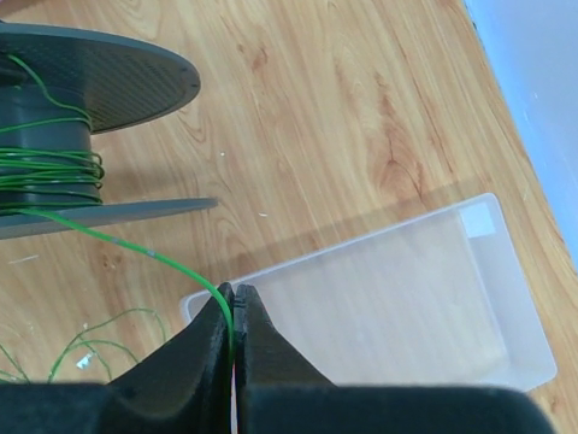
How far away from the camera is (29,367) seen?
38.5cm

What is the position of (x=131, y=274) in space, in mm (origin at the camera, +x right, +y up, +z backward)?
(-130, -47, -420)

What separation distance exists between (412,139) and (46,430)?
515 mm

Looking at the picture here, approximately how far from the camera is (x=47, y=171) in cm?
21.3

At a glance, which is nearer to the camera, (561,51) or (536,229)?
(561,51)

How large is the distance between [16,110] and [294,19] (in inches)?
13.80

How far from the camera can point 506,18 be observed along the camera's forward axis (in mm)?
543

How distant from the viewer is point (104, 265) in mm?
414

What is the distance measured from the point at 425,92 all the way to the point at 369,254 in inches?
7.07

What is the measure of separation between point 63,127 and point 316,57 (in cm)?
32.8

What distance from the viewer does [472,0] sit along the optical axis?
565 mm

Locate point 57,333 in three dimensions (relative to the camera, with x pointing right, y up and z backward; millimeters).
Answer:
(-183, -92, -395)

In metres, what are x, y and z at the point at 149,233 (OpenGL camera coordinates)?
(-0.117, -0.014, -0.429)

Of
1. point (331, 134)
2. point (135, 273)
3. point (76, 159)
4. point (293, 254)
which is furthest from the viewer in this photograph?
point (331, 134)

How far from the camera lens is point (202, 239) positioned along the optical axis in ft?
1.449

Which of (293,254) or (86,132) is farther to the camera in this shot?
(293,254)

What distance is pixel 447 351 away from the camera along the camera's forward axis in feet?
1.618

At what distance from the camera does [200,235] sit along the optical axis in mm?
442

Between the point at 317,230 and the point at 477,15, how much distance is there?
0.300m

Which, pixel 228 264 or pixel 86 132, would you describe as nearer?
pixel 86 132

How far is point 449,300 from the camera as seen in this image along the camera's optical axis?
502 millimetres

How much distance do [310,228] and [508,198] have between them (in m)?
0.220

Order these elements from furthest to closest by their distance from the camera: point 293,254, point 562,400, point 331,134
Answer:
point 562,400, point 331,134, point 293,254
